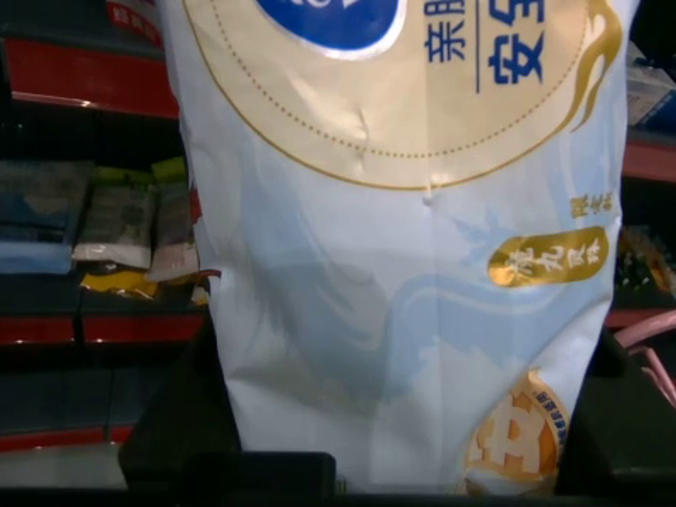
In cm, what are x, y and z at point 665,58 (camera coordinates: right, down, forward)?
(38.5, -22.9, 53.1)

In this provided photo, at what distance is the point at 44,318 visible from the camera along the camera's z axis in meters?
0.644

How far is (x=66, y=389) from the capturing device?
952 mm

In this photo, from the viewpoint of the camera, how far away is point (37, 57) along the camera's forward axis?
0.331 metres

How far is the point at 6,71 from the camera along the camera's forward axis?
0.332 m

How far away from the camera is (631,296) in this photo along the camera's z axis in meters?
0.961

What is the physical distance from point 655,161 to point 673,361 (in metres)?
1.098

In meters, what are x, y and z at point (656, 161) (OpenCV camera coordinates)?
(0.376, -0.109, 0.533)

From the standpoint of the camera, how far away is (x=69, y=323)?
0.655 metres

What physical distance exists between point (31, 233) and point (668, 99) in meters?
0.814

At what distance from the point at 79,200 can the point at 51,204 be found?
0.036m

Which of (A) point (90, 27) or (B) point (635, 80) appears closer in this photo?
(A) point (90, 27)

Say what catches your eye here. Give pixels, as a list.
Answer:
- white-and-blue soft plastic pack (396, 240)

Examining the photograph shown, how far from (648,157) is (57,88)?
0.596 meters

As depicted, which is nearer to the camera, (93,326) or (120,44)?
(120,44)

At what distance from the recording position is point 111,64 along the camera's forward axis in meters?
0.343

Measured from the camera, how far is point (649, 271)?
1.018 m

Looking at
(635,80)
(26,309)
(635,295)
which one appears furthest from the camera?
(635,295)
